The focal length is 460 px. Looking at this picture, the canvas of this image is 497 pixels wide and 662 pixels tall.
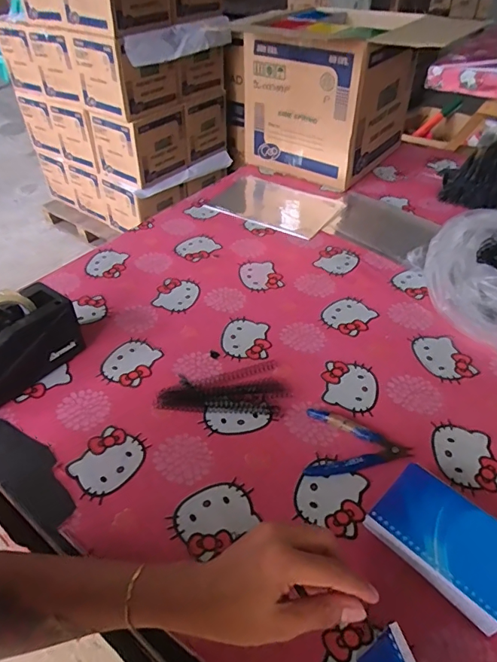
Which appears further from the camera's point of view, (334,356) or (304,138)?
(304,138)

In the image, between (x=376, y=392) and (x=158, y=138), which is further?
(x=158, y=138)

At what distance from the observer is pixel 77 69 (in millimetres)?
2050

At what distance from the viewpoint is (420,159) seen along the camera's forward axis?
4.011 feet

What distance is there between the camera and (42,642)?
14.36 inches

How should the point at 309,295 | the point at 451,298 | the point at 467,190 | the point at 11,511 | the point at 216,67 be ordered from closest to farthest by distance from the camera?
the point at 11,511, the point at 451,298, the point at 309,295, the point at 467,190, the point at 216,67

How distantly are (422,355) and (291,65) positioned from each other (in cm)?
70.1

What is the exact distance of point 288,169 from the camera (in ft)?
3.662

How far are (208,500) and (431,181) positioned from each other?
3.070 feet

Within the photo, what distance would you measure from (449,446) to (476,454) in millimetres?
29

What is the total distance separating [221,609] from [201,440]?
23.0 cm

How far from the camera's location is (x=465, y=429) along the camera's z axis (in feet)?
1.849

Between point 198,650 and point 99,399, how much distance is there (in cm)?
30.9

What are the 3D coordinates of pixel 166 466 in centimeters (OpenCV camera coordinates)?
(-9.4, 15.4, 52.6)

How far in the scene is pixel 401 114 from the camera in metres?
1.149

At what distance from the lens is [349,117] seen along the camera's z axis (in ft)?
3.099

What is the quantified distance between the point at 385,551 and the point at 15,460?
1.364ft

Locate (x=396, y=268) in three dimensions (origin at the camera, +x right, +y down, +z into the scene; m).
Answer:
(0.262, -0.111, 0.815)

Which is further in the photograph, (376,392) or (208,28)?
(208,28)

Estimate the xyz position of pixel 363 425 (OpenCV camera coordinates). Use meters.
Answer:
(0.139, 0.114, 0.563)

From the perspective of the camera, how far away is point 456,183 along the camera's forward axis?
0.981m

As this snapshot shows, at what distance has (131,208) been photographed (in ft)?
7.546

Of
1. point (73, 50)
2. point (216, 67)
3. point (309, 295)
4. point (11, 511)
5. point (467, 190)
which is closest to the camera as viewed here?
point (11, 511)
